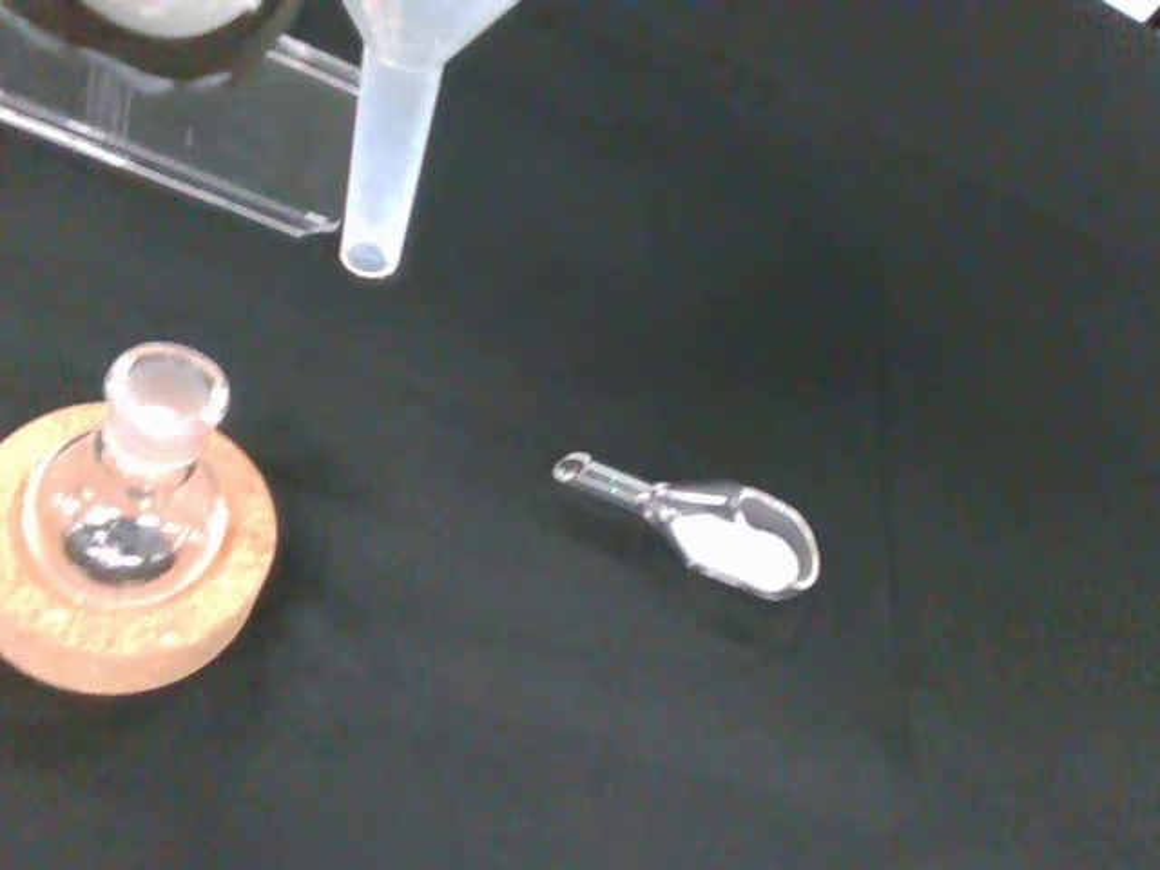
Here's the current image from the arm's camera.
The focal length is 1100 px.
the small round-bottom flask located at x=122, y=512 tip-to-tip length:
2.9 inches
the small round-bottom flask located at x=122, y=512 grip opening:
1.8 inches
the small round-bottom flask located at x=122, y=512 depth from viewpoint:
11.3 inches
